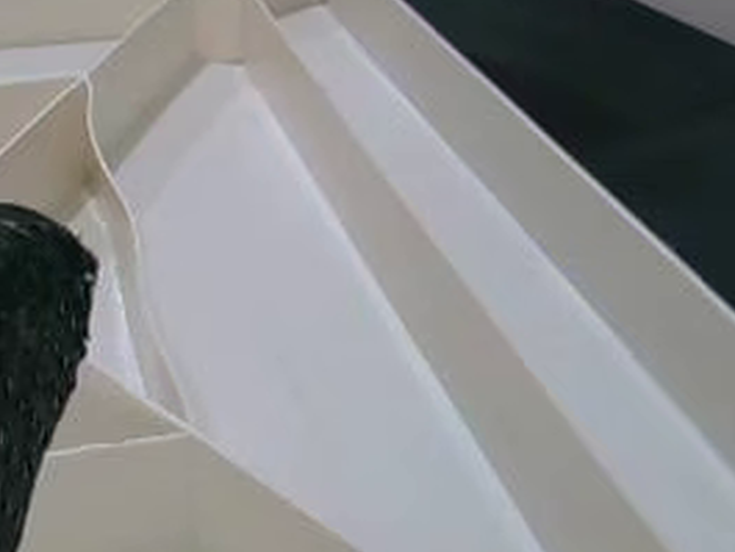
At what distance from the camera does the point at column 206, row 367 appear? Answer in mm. The depth is 276 mm.
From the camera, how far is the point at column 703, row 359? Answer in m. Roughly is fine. Close to 0.26 m.
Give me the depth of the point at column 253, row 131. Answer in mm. About 390 mm from the camera.
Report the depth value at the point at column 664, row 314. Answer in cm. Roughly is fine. The depth is 28 cm.
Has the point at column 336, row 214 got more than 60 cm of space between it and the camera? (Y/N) N
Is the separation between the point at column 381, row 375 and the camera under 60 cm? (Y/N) Y
